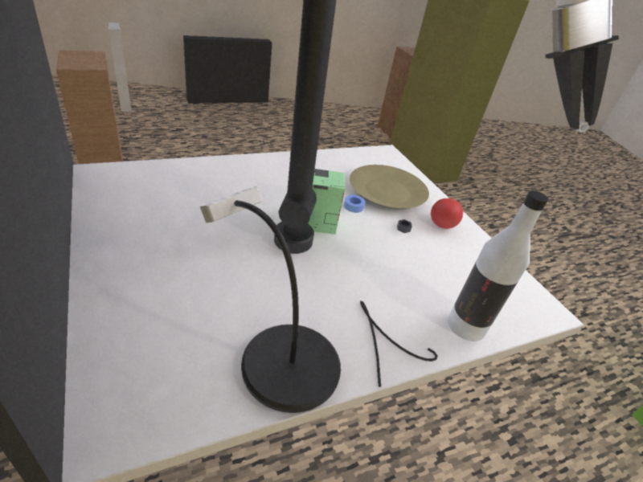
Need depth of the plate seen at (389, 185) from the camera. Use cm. Approximately 119.0 cm.
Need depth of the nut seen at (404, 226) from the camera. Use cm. Approximately 102.5 cm.
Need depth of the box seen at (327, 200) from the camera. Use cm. Approximately 92.7 cm.
